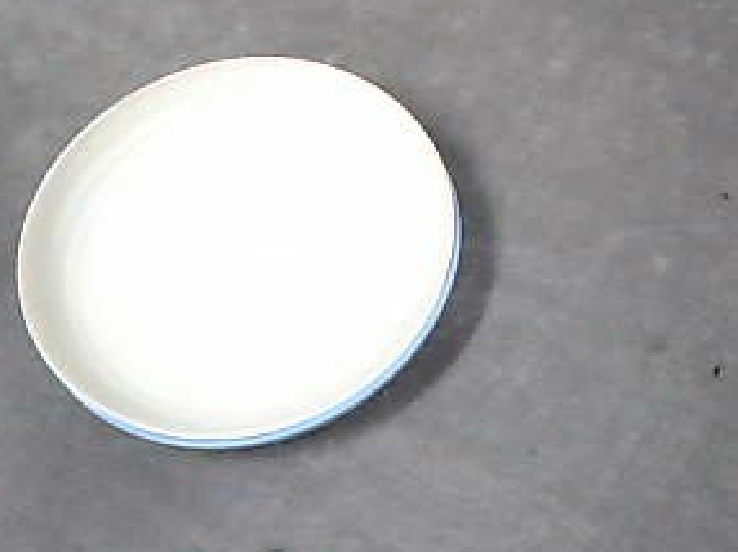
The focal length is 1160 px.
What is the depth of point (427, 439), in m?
0.477
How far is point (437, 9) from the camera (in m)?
0.606
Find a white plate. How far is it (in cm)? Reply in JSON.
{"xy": [238, 254], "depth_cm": 54.1}
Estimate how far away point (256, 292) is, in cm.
52.6
